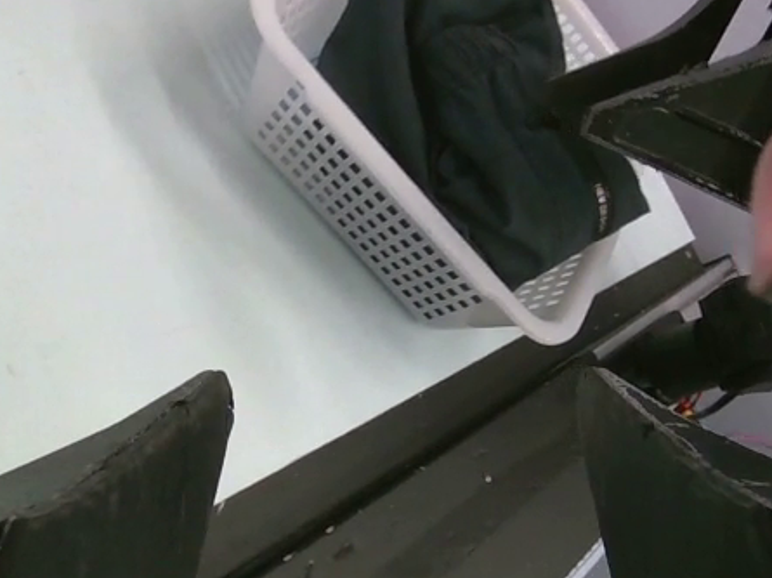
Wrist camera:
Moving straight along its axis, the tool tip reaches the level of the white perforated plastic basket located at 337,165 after 8.8 inches.
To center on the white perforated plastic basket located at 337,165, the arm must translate left.
